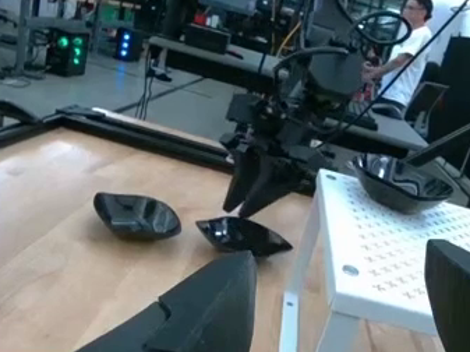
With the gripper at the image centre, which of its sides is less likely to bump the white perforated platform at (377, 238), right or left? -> left
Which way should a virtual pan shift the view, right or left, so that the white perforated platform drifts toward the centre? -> right
